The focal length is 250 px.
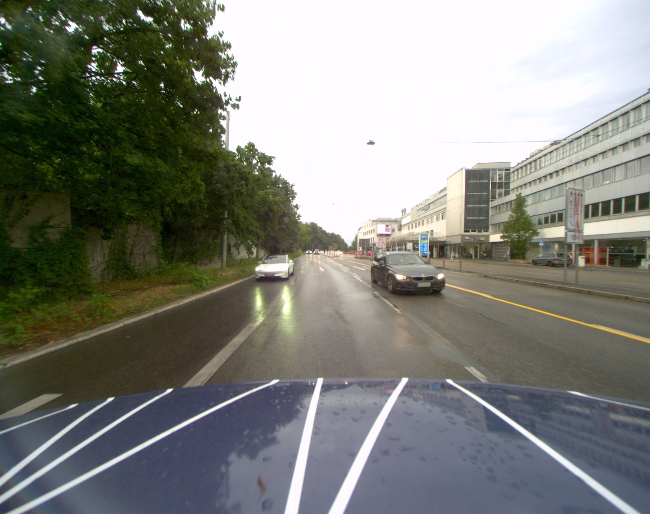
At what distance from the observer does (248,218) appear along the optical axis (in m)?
22.9

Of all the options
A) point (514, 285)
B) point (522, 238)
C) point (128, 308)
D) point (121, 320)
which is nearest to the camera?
point (121, 320)

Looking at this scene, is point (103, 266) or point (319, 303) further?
point (103, 266)

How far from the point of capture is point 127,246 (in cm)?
1107

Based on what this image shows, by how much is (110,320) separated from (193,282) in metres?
5.17

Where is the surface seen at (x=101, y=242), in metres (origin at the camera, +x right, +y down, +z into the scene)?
(-8.74, -0.55, 9.61)

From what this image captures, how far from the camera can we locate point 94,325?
18.4ft

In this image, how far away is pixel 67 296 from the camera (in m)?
7.06

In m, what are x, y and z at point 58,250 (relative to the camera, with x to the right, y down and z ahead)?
(-7.51, -0.17, 6.92)

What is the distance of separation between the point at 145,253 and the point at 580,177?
45011 mm

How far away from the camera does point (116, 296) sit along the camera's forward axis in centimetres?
841

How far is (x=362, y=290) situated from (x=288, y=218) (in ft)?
96.7

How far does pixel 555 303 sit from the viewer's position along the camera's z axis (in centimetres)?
759

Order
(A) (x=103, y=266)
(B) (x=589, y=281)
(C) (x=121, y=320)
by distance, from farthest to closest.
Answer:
1. (B) (x=589, y=281)
2. (A) (x=103, y=266)
3. (C) (x=121, y=320)

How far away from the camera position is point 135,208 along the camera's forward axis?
6745 millimetres

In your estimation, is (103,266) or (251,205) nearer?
(103,266)

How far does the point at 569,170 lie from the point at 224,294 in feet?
166

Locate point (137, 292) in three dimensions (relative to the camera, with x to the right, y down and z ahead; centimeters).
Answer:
(-680, 127, 899)

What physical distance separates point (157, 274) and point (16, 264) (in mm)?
5497

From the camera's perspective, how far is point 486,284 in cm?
1160

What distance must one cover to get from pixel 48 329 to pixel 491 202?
62.4 meters

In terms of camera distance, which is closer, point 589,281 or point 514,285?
point 514,285

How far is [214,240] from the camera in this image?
58.1 feet
